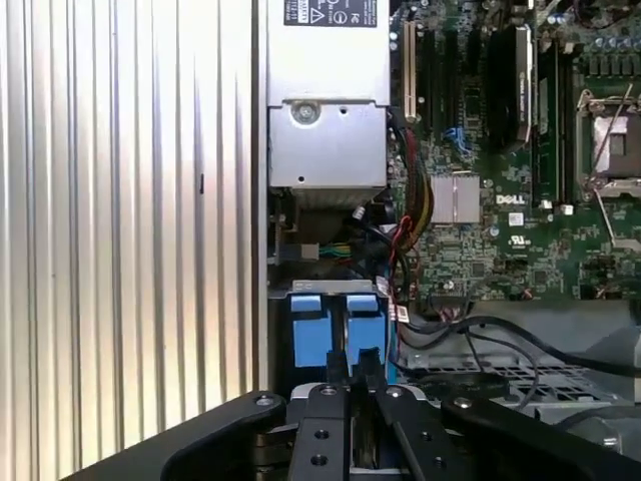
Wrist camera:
Need depth of point [567, 320] from the camera.

37.3 centimeters.

Is point [531, 219] located more distant from the camera compared to point [594, 417]? (yes/no)

Yes.

How far off is point [403, 111] from point [567, 320]?

25.0 centimeters.

Tell me the distance from the camera to point [288, 133].

20.9 centimeters.

the depth at point [248, 218]?

37.6 centimeters.

